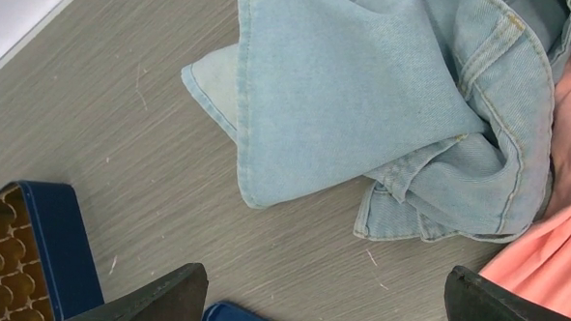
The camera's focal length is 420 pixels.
If I'm looking through this camera, how far away is the denim cloth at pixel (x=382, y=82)?
0.263 m
Estimate how far the denim cloth sits to the left or right of the gripper tips.
0.036 m right
